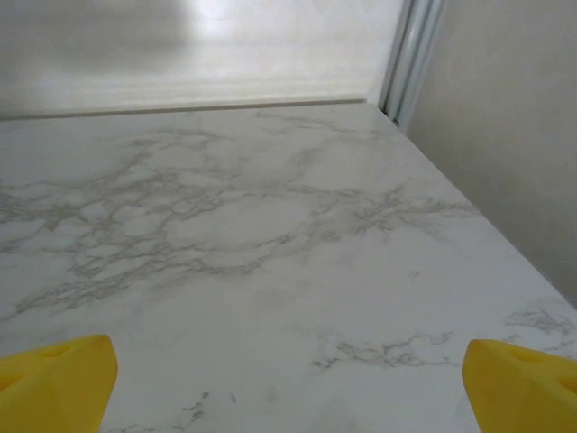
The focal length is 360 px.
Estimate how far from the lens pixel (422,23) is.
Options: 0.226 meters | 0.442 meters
0.442 meters

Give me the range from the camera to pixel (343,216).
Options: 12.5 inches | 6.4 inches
12.5 inches

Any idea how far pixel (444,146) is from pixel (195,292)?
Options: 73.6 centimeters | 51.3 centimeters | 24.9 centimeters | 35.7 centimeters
35.7 centimeters

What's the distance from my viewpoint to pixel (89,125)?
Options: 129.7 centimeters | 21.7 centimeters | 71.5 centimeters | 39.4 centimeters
39.4 centimeters

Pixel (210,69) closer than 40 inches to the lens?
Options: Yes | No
Yes

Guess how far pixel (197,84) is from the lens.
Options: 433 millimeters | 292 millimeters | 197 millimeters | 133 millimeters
433 millimeters

